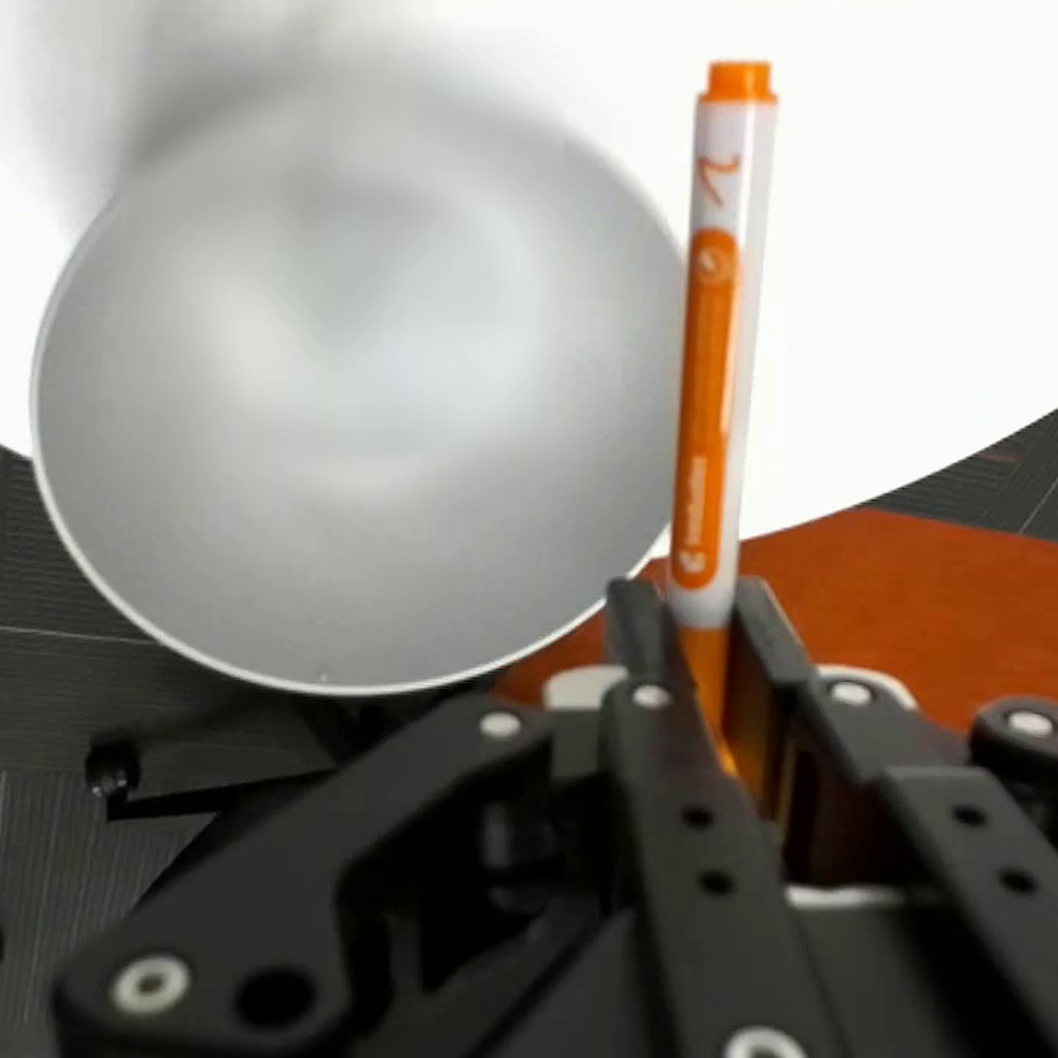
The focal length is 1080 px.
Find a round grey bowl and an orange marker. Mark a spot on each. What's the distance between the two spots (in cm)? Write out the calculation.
Round grey bowl: at (353, 391), depth: about 32.8 cm
Orange marker: at (738, 108), depth: about 13.4 cm
Difference across the image: about 7.3 cm
Depth difference = 32.8 - 13.4 = 19.4 cm
Total distance = sqrt(difference across the image^2 + depth difference^2) = sqrt(7.3^2 + 19.4^2) = 20.7 cm
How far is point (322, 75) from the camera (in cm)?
25.0
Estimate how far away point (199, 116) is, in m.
0.277
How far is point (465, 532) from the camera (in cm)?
34.0
